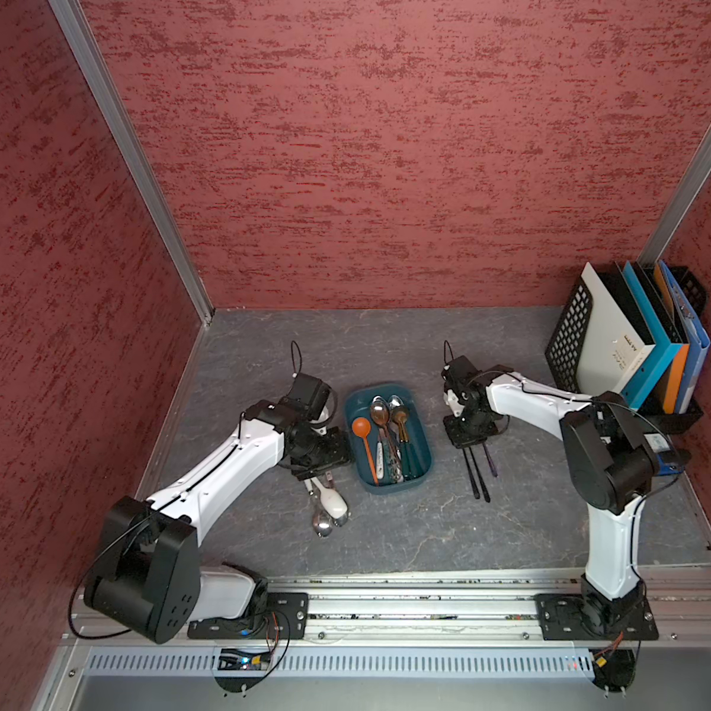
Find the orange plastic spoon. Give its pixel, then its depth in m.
(362, 428), 0.981 m
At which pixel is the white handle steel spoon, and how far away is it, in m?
(380, 412), 0.990 m
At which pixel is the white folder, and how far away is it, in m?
(613, 343), 0.829 m
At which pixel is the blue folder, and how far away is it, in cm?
(700, 342), 78.4 cm
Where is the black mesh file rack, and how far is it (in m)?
(561, 351), 1.043 m
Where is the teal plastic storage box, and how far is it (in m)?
(358, 400), 0.965 m
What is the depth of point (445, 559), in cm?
82.0
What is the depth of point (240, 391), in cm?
106.1
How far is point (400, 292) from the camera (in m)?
1.219
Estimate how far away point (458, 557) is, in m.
0.824
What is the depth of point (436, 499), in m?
0.893
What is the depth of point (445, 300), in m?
1.244
